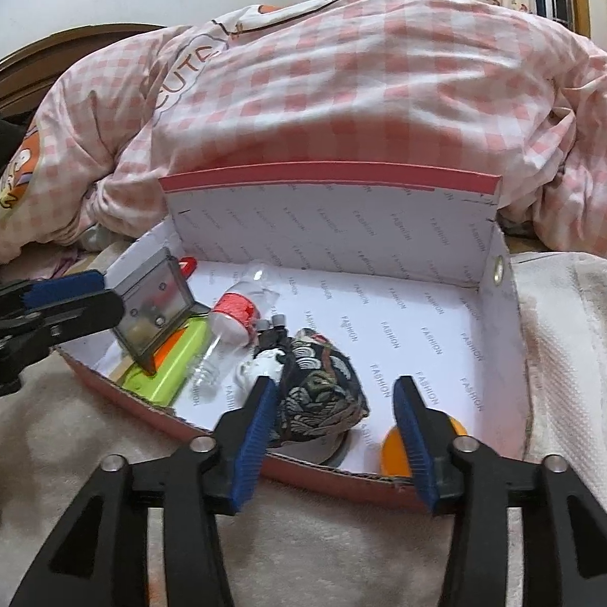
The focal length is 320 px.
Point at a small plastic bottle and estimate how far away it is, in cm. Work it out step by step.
Pixel: (246, 302)
Edges: (207, 318), (248, 344)
Span in pixels = sqrt((248 - 207)^2 + (344 - 318)^2) = 49 px
Physical span: about 3.0 cm
Depth = focal length * physical span / span in pixels = 320 * 3.0 / 49 = 19.6 cm
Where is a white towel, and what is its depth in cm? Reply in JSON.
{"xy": [582, 325], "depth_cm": 17.4}
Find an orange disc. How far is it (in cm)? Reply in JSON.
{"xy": [394, 459], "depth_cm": 11.8}
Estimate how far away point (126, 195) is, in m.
0.288
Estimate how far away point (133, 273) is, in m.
0.157
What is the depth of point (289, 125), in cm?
20.1
